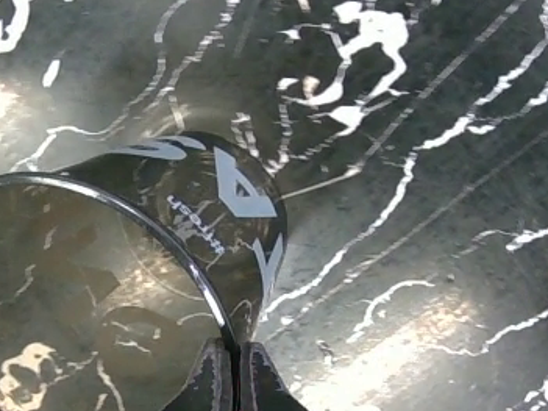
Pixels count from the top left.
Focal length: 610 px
Operator: How far does the point at <358, 308> lie from the point of view of this shot?
Robot: 24.2 centimeters.
Operator: I'd like the distance from the camera to the point at <239, 241>.
Robot: 15.5 centimeters.
Operator: How far is the point at <328, 275> to the point at <13, 166>?
Robot: 13.0 centimeters.
Operator: Quick one: depth of the point at <328, 275>?
Robot: 23.9 centimeters.
